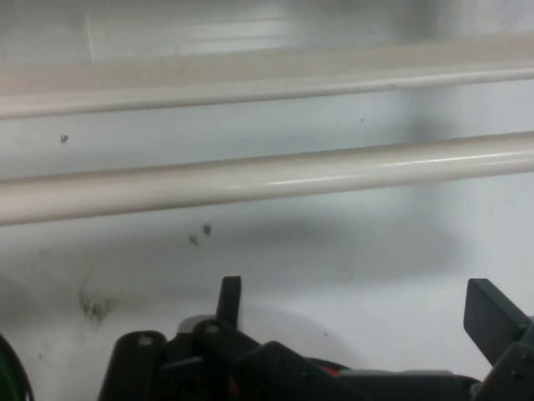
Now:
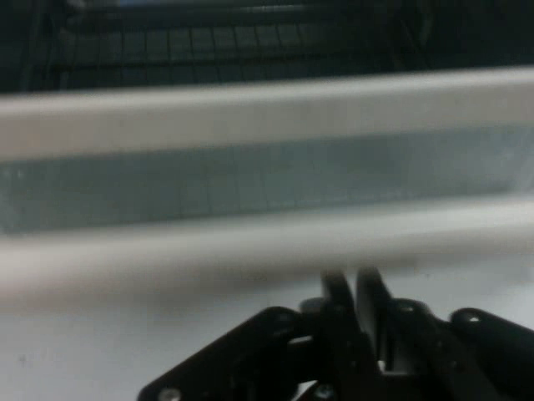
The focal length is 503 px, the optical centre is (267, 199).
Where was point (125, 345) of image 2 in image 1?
[83, 23]
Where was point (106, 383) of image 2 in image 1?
[66, 53]
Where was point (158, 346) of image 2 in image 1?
[115, 25]
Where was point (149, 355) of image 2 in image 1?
[108, 33]
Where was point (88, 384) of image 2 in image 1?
[49, 53]
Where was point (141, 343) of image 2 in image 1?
[99, 22]
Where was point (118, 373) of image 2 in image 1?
[78, 46]
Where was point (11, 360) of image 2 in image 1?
out of view
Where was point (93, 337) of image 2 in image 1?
[51, 14]
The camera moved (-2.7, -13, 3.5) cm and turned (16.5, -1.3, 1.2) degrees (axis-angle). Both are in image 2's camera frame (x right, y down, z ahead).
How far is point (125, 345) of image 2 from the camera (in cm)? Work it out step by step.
Match in image 1: (83, 23)
Lens distortion: small
Without the rotation = (83, 23) rotated by (-16.5, 1.3, -1.2) degrees = (103, 179)
Disparity in y = 179 - 345 = -166 px
Pixels from centre = 179 - 199 = -20 px
Depth = (focal length * move down - pixels from centre * move ahead) / disparity = (503 * (-13) - (-20) * 3.5) / (-166) = (-6539 - (-70)) / (-166) = -6469 / (-166) = 39.0 cm
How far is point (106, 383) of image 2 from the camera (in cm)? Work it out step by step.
Match in image 1: (66, 53)
Lens distortion: small
Without the rotation = (66, 53) rotated by (-16.5, 1.3, -1.2) degrees = (85, 206)
Disparity in y = 206 - 383 = -177 px
Pixels from centre = 206 - 199 = 7 px
Depth = (focal length * move down - pixels from centre * move ahead) / disparity = (503 * (-13) - 7 * 3.5) / (-177) = (-6539 - 24.5) / (-177) = -6563.5 / (-177) = 37.1 cm
